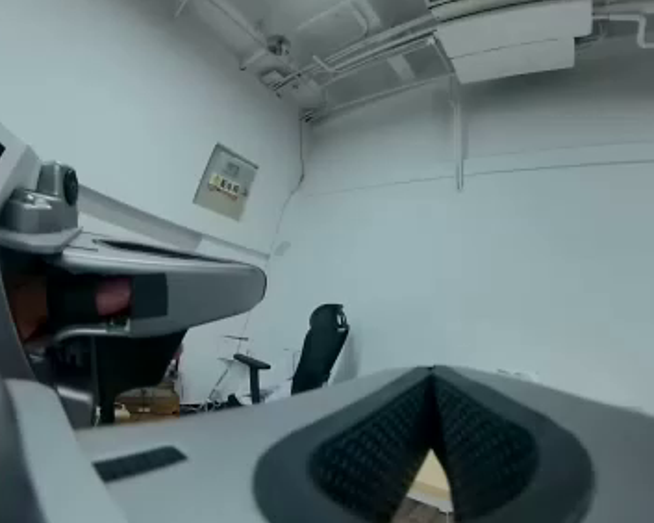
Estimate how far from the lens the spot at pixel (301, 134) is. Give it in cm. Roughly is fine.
Somewhere near 266 cm.
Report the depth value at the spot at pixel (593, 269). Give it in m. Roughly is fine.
Its depth is about 0.92 m.
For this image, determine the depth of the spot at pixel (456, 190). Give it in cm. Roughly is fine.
The camera is 156 cm from the spot at pixel (456, 190).
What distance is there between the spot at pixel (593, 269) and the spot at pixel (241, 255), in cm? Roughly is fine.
The distance is about 242 cm.
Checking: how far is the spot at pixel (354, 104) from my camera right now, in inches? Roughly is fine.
I'd say 93 in.
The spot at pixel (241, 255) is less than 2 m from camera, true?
no
